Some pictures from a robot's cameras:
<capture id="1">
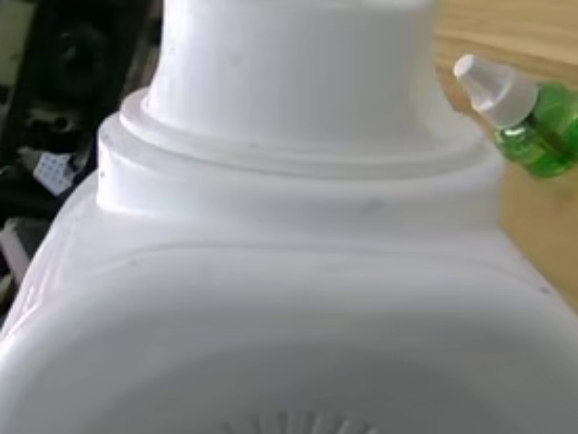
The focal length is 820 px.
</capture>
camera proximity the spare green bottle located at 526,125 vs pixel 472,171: Pixel 472,171.
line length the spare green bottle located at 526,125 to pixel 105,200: 15.8in.
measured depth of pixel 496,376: 2.6in.
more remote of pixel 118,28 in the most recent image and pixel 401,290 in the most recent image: Pixel 118,28 in the most recent image.
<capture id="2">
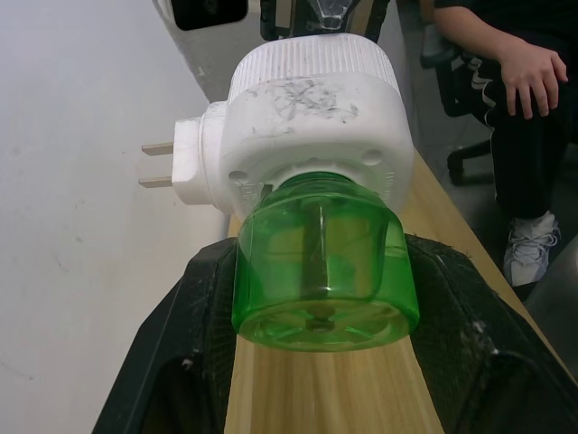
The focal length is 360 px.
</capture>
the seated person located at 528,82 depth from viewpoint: 28.8in.
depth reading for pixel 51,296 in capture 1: 2.5in.
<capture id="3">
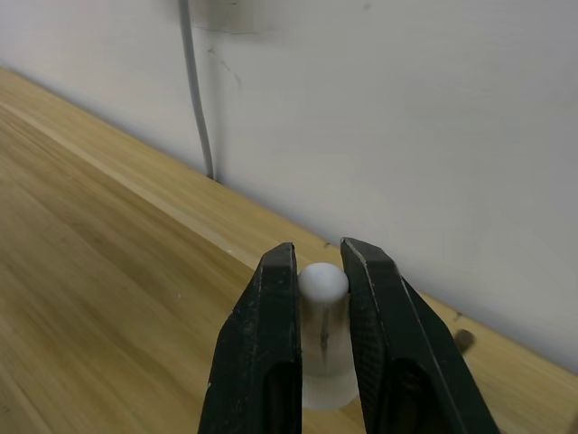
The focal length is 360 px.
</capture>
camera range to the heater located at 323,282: 3.4in.
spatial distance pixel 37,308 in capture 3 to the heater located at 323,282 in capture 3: 8.8in.
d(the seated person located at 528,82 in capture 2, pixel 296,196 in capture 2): 34.2in.
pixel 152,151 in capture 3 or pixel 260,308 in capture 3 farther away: Pixel 152,151 in capture 3.
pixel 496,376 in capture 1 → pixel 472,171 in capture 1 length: 0.7in.
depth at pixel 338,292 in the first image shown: 2.5in.
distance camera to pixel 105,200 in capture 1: 3.0in.
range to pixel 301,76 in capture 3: 8.4in.
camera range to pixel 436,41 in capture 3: 6.5in.
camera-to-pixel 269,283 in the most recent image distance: 2.9in.
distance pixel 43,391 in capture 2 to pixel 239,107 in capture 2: 8.9in.
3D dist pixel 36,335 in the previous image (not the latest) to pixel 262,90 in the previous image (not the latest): 8.9in.
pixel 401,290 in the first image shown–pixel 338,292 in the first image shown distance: 0.2in.
